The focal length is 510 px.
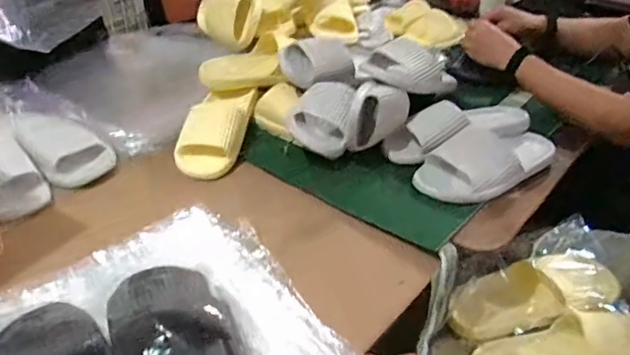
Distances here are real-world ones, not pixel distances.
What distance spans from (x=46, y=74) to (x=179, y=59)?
0.962 feet

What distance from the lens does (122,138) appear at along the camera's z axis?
87.4 cm

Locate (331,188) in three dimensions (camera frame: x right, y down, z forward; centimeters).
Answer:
(2.6, 1.7, 81.6)

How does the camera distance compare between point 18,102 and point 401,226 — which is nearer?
point 401,226

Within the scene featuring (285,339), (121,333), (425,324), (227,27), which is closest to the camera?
(121,333)

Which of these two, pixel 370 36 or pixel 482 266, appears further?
pixel 370 36

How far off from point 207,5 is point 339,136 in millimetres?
479

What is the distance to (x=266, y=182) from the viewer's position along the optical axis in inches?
31.96

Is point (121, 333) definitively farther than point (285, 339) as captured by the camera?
No

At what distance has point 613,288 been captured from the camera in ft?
2.60

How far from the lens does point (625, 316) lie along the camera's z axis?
0.75m

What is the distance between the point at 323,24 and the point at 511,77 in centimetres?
41.7

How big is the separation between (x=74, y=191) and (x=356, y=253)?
1.488 feet

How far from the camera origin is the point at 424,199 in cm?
77.1

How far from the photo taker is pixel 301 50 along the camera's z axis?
0.94 metres

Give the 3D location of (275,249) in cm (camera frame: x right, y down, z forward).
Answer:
(-5.4, 9.8, 69.0)

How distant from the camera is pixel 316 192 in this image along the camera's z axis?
32.08 inches

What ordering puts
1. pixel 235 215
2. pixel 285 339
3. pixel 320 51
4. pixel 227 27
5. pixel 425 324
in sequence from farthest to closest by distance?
pixel 227 27
pixel 320 51
pixel 235 215
pixel 425 324
pixel 285 339

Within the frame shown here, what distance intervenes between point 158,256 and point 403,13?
1.04m

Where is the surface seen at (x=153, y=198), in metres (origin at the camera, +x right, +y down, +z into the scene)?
(-0.249, 0.033, 0.780)

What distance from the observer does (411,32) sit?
4.581ft

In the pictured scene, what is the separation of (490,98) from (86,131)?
833 millimetres

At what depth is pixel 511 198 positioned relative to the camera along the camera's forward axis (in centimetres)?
81.0
